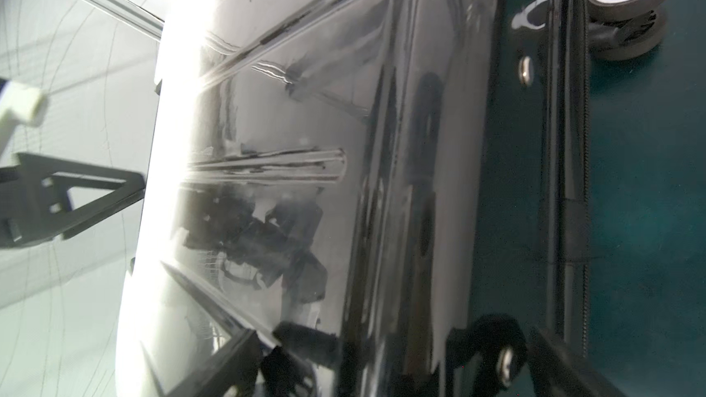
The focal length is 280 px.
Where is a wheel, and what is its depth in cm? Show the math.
Pixel: (645, 28)
Endpoints: (624, 22), (637, 57)
Size in pixels = √((637 − 624)² + (57 − 22)²) = 37 px
Real size ≈ 3.1 cm
Distance from the camera = focal length × real size / size in pixels = 280 × 3.1 / 37 = 23.5 cm
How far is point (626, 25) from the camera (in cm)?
23.1
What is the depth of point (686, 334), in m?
0.191
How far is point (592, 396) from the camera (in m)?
0.065
